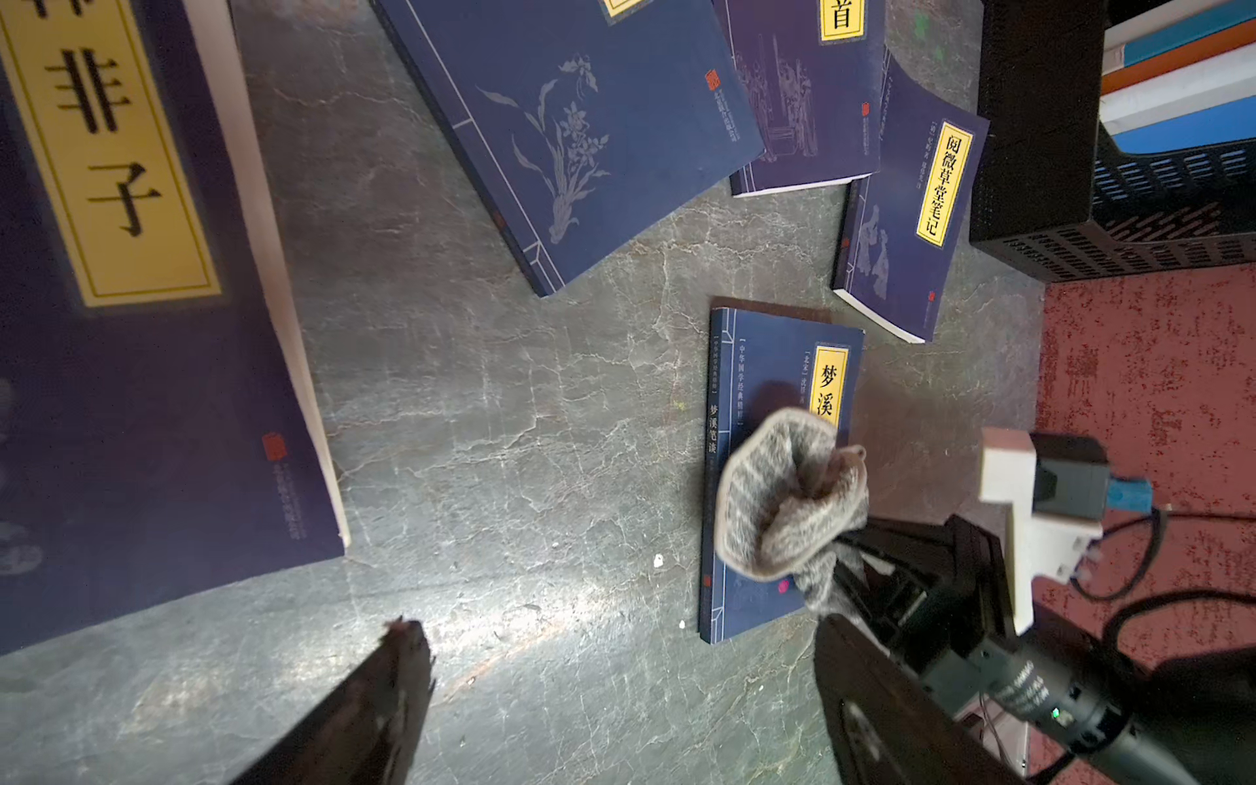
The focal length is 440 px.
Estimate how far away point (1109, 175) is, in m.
0.475
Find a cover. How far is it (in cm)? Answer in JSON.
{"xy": [163, 488], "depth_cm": 11.9}
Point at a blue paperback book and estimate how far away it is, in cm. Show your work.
Position in the image: (905, 208)
Endpoints: (875, 321), (935, 95)
Span in pixels = √((935 − 875)² + (321 − 95)²) = 234 px
Physical span ≈ 19.2 cm
Depth = focal length × physical span ÷ span in pixels = 440 × 19.2 ÷ 234 = 36.1 cm
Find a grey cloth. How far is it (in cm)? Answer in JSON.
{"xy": [791, 497], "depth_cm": 25.8}
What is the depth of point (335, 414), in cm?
16.2
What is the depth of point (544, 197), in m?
0.191
